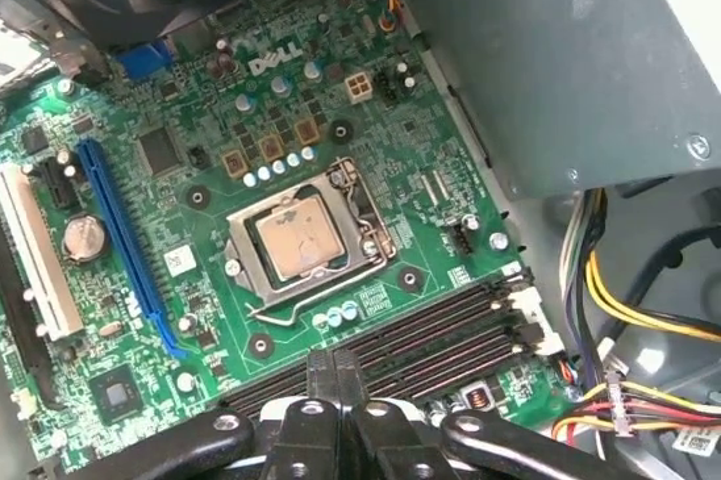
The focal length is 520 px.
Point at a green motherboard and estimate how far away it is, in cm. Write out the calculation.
Location: (304, 137)
Edges: (158, 71), (285, 374)
Span in pixels = √((285 - 158)² + (374 - 71)²) = 329 px
Actual span ≈ 15.8 cm
Distance = focal length · actual span / span in pixels = 520 · 15.8 / 329 = 25.0 cm
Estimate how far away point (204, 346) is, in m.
0.243
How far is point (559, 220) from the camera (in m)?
0.245
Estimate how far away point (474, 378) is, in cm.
22.9
